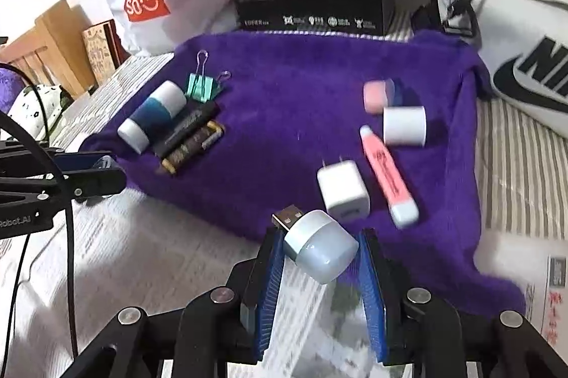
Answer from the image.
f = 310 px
Question: Determine the physical width of the white roll seen at (405, 126).
Answer: 3.2 centimetres

Question: Which is at less depth: the white roll seen at (405, 126) or the pink eraser seen at (377, 94)?
Answer: the white roll

Question: The purple towel seen at (304, 118) and the white charger plug seen at (342, 191): which one is nearer to the camera?
Answer: the white charger plug

Question: quick check: the pink highlighter seen at (387, 176) or the small white USB lamp seen at (322, 249) closer to cam?
Answer: the small white USB lamp

